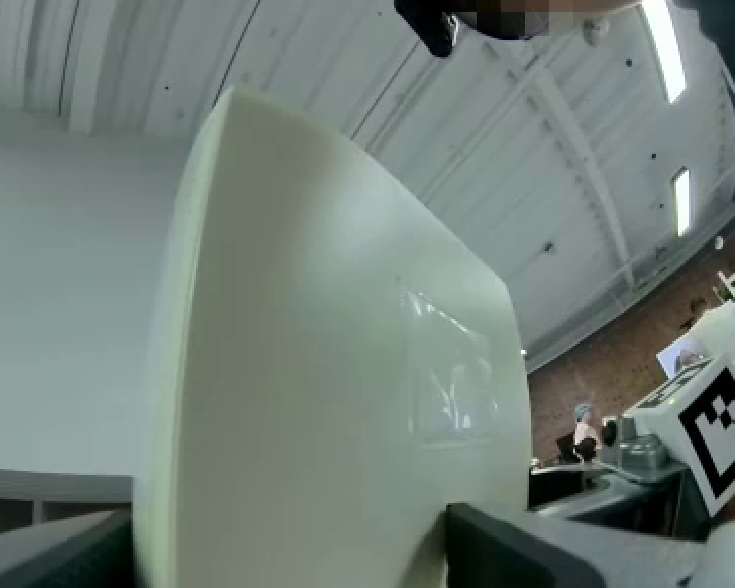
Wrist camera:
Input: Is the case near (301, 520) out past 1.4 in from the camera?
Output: Yes
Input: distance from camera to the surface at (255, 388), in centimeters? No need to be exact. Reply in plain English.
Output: The camera sees the surface at (255, 388) at a depth of 8 cm.
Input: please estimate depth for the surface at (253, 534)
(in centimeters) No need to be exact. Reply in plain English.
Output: The z-distance from the camera to the surface at (253, 534) is 6 cm.
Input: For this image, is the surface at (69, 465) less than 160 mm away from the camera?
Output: No
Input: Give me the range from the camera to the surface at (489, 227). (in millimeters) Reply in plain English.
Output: The surface at (489, 227) has a depth from the camera of 2639 mm.
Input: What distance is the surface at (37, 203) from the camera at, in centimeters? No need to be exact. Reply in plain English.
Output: The surface at (37, 203) is at a depth of 62 cm.
